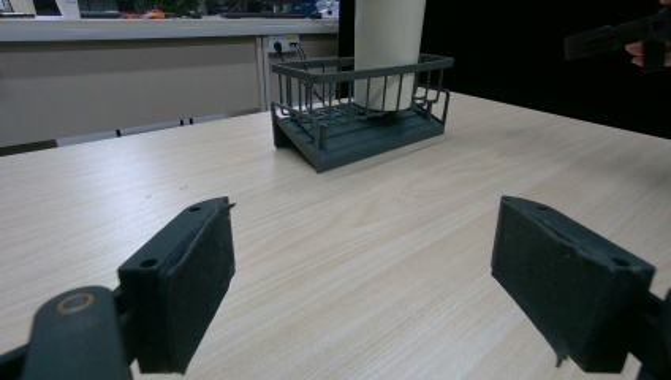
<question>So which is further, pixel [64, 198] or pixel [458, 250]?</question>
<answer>pixel [64, 198]</answer>
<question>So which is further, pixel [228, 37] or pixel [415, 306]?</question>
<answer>pixel [228, 37]</answer>
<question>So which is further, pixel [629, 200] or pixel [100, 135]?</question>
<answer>pixel [100, 135]</answer>
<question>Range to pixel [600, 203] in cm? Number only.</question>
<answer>33.1</answer>
